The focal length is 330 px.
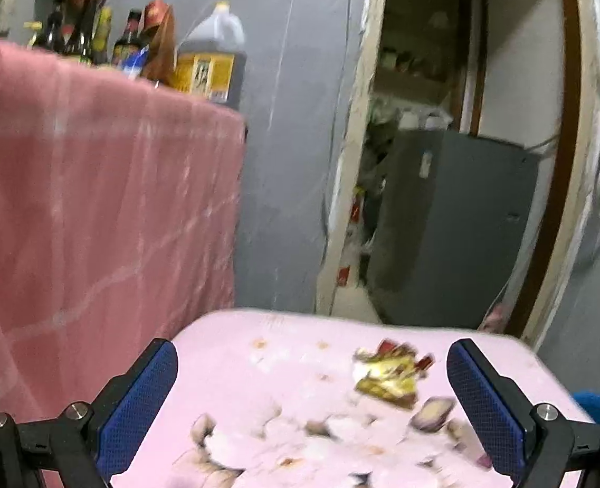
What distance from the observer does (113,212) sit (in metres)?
0.193

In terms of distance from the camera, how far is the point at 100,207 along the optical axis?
17.6 centimetres

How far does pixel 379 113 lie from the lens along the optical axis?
68.03 inches

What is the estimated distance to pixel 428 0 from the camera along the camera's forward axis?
1554 mm

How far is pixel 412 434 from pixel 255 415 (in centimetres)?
13.2

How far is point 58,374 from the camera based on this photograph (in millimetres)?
144

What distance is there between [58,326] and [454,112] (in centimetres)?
212.7

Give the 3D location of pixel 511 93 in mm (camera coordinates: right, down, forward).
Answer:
(1063, -771, 1251)

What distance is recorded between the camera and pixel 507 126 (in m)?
1.305

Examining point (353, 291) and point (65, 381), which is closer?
point (65, 381)

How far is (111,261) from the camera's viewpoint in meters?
0.202

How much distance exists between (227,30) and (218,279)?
1.605ft

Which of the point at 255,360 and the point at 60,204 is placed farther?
the point at 255,360

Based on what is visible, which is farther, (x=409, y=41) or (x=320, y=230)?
(x=409, y=41)

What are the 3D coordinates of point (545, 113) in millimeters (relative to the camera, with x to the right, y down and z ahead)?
(1033, -558, 993)

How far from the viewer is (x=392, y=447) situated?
20.9 centimetres

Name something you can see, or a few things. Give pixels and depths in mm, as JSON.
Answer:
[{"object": "small purple packet", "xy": [437, 414], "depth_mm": 231}, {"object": "grey cabinet", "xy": [460, 220], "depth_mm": 1080}, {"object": "jug", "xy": [212, 56], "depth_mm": 528}]

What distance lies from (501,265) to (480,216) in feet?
0.818
